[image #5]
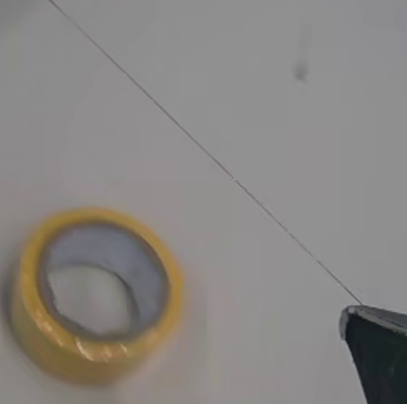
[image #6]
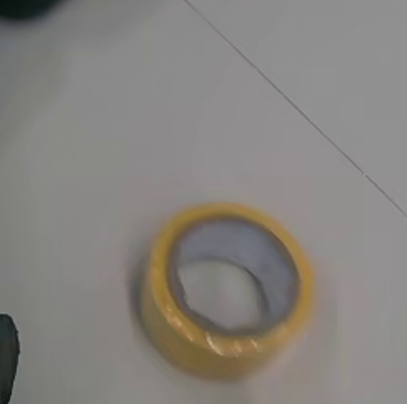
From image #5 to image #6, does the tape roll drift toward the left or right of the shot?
right

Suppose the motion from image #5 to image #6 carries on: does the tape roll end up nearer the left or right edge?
right

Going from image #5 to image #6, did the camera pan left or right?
left

